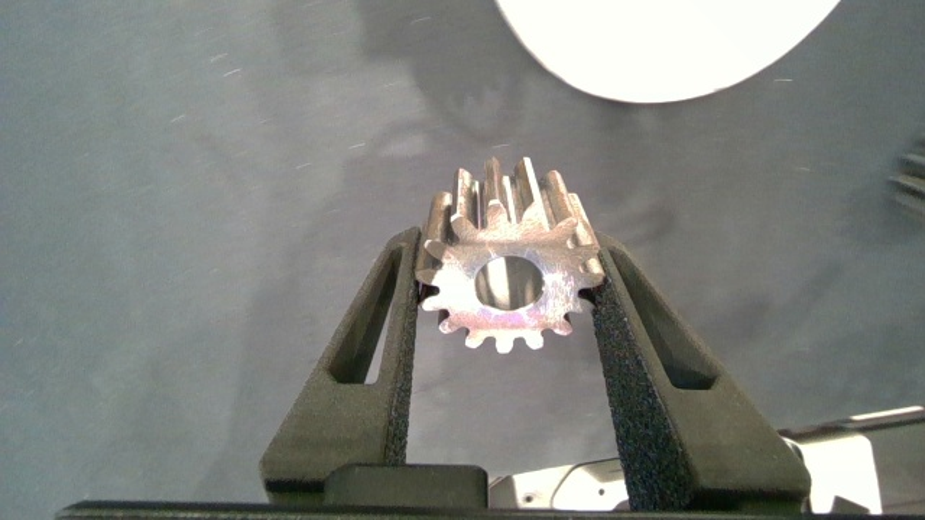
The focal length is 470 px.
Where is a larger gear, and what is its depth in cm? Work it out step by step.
Position in the image: (509, 265)
Opposite edges: (490, 159), (520, 337)
Size in the image = √((520 - 490)² + (337 - 159)²) = 181 px
Physical size ≈ 4.3 cm
Distance = focal length · physical size / size in the image = 470 · 4.3 / 181 = 11.2 cm
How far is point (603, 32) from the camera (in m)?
0.174
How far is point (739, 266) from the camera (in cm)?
23.5
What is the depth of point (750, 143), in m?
0.204
